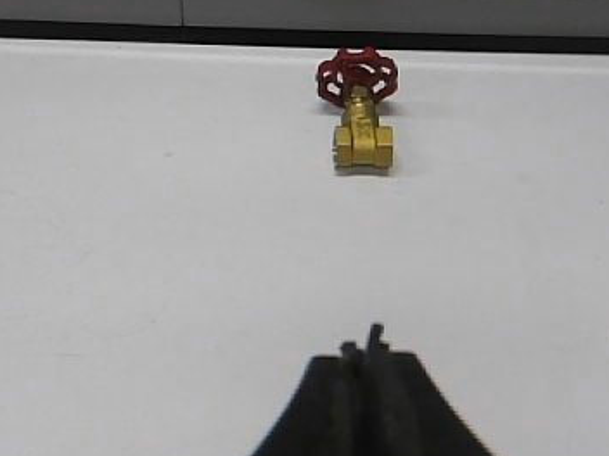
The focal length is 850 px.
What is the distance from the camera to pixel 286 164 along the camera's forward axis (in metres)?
0.51

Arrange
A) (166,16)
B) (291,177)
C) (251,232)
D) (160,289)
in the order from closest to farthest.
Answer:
(160,289) → (251,232) → (291,177) → (166,16)

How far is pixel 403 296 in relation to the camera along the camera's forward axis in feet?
1.44

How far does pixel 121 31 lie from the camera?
59.5cm

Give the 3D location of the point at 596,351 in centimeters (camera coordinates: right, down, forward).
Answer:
(14.5, 6.2, 41.7)

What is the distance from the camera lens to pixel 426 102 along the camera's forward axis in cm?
55.7

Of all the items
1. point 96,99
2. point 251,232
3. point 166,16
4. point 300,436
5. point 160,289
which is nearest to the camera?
point 300,436

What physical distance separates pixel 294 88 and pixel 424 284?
18.4cm

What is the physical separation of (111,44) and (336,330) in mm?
287

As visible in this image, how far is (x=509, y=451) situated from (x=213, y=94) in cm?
30.0

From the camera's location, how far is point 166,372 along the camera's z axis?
403 millimetres

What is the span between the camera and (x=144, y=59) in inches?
22.87

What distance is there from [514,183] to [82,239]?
250 millimetres

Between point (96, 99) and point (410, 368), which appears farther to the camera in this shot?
point (96, 99)

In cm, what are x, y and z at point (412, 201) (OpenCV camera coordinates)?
(6.3, -1.6, 49.1)

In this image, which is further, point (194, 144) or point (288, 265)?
point (194, 144)

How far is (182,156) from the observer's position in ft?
1.68

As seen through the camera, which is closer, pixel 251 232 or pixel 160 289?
pixel 160 289

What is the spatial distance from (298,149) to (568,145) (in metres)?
0.17

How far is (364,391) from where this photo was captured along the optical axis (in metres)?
0.12

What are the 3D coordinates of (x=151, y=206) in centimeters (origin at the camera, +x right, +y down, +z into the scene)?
(-8.5, -1.2, 48.1)

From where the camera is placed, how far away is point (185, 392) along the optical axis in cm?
39.5

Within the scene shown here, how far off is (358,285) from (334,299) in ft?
0.05
